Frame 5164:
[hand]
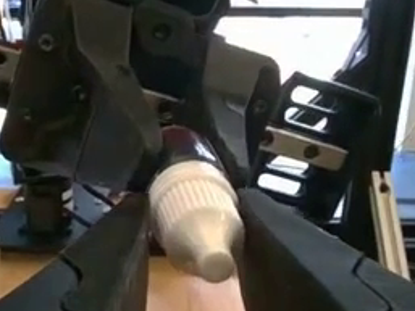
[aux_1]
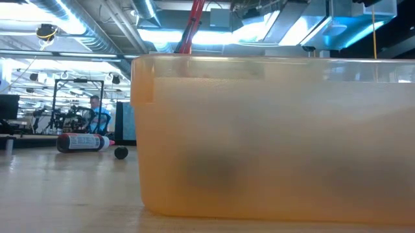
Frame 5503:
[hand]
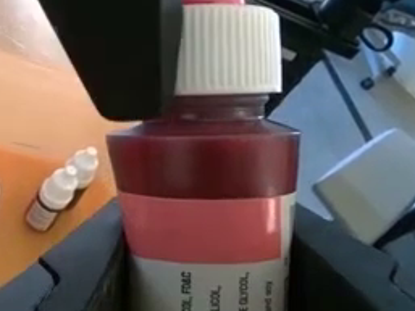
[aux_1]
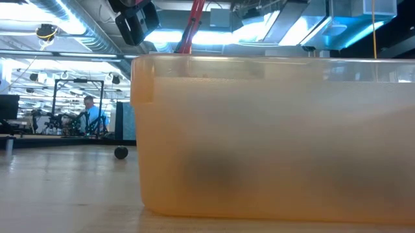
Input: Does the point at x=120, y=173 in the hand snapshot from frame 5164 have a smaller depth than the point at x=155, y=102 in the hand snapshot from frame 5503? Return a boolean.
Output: false
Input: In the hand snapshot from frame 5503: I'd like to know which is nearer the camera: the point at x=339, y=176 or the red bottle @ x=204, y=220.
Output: red bottle @ x=204, y=220
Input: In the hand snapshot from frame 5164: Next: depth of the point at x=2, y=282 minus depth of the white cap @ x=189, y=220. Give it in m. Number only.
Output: 0.45
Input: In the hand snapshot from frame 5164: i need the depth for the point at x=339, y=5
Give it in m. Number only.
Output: 3.39
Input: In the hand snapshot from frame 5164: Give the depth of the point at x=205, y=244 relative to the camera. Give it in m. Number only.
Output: 0.09
